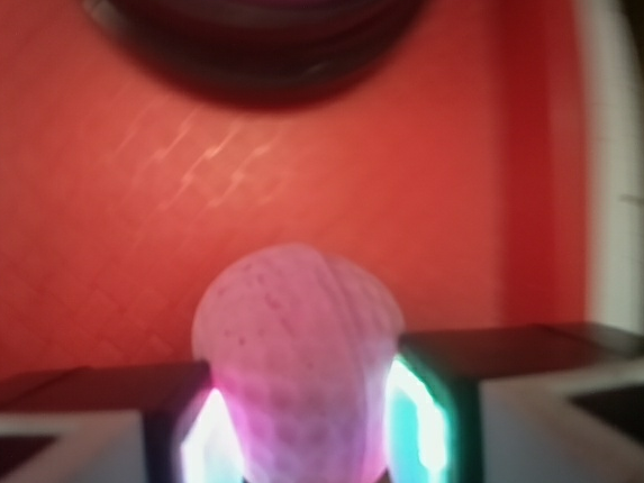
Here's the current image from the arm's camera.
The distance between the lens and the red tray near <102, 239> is 8.4cm.
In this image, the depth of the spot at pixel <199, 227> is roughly 8.9cm.
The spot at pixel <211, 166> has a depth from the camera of 9.0cm.
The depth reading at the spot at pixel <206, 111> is 9.0cm.
